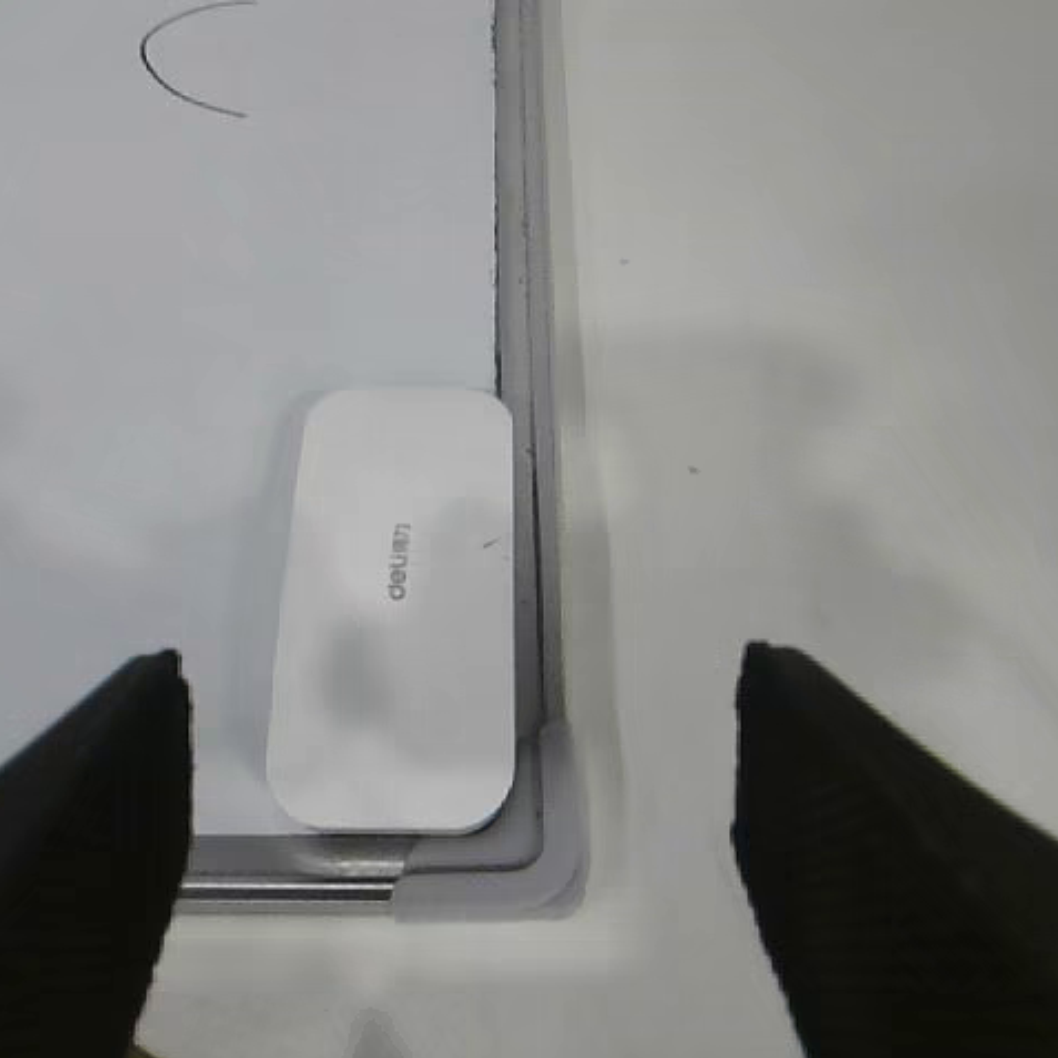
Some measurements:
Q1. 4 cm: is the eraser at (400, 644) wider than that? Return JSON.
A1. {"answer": true}

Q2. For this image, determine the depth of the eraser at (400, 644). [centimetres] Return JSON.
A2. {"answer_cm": 27.3}

